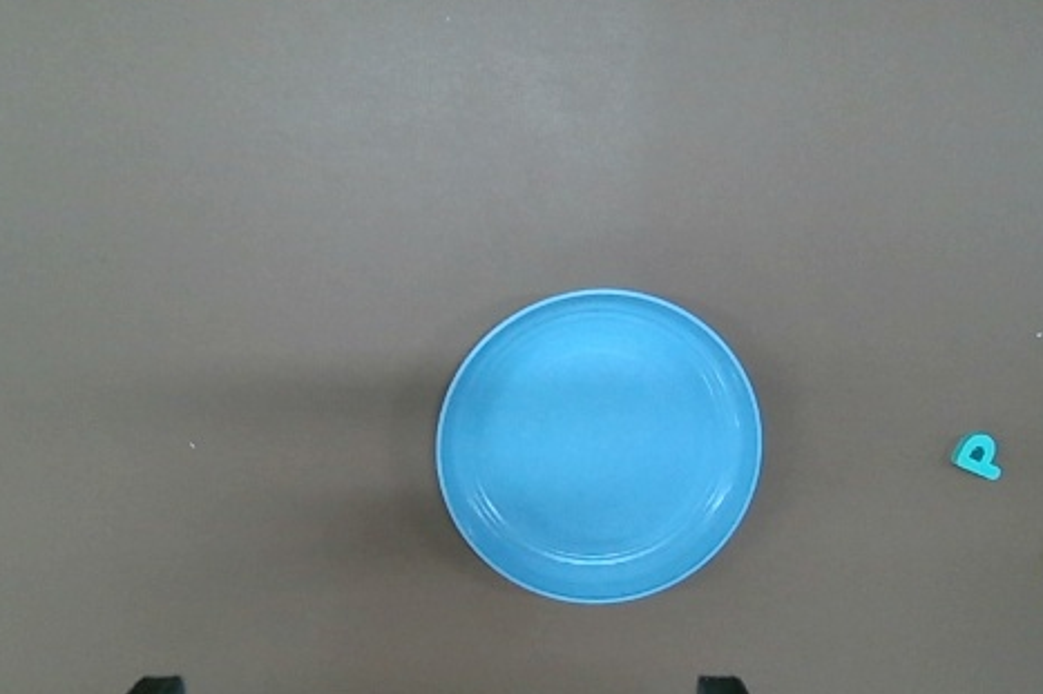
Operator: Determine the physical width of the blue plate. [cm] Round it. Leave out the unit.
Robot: 20
